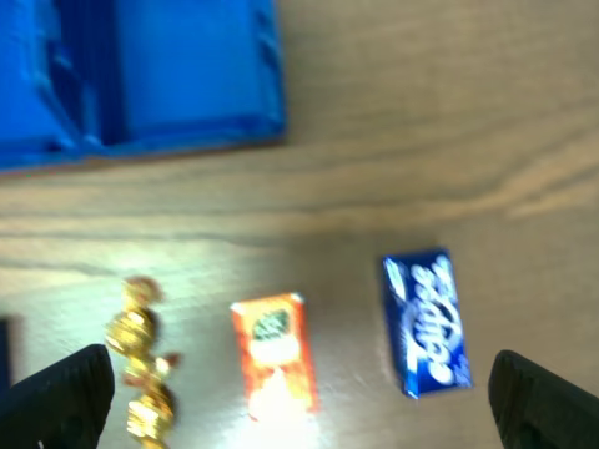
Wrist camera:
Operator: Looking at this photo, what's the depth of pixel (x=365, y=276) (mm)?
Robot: approximately 248mm
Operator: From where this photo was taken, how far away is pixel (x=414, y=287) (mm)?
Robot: approximately 220mm
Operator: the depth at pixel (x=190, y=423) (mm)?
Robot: approximately 225mm
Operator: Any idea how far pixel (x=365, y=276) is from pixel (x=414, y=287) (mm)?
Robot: approximately 36mm
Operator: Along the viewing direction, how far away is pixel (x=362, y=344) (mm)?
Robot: approximately 243mm
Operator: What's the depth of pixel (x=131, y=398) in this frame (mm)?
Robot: approximately 221mm
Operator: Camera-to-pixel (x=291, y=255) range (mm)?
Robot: approximately 245mm
